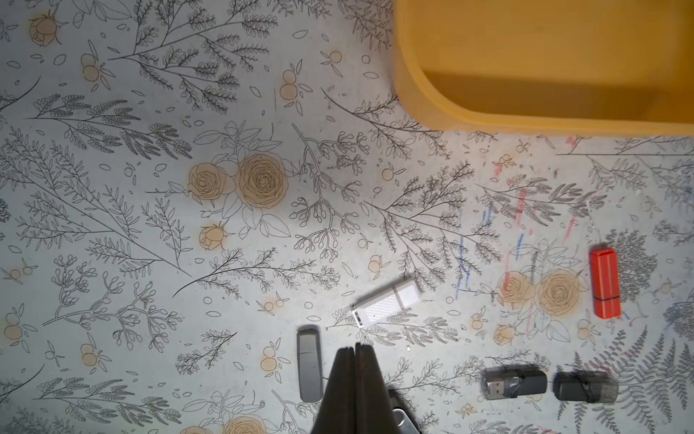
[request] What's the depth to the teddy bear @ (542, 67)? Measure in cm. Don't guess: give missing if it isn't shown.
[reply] missing
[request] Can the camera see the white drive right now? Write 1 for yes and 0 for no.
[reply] 1
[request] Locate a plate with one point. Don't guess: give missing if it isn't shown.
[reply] missing
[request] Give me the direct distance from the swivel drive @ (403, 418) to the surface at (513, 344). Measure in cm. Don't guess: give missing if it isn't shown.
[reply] It's about 11.1 cm.
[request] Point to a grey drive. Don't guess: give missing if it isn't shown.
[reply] (309, 366)
